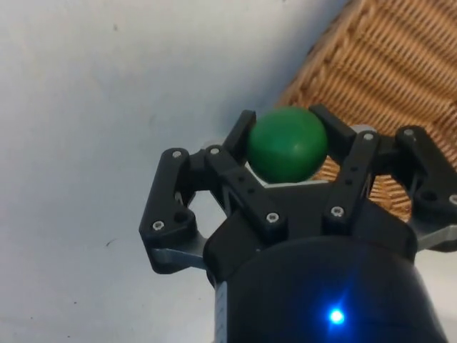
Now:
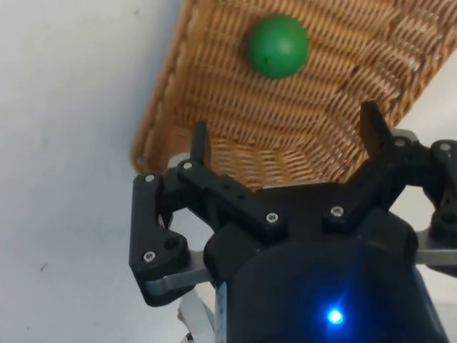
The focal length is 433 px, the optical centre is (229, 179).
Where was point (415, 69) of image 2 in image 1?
out of view
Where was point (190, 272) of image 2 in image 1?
moved
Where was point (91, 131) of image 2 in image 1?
[201, 102]
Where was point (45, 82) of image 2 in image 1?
[171, 46]
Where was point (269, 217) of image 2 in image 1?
moved
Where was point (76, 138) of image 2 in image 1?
[184, 108]
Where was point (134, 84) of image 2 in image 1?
[257, 61]
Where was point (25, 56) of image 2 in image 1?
[160, 17]
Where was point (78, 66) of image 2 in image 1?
[209, 34]
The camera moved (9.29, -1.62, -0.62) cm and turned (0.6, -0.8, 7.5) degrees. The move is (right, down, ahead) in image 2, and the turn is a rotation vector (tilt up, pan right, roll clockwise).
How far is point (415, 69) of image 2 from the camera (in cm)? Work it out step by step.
Match in image 1: out of view, so can't triangulate
Depth by eye ~ 32.9 cm
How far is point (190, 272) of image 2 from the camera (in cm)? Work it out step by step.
Match in image 1: it moved, so can't triangulate
Depth by eye ~ 14.3 cm
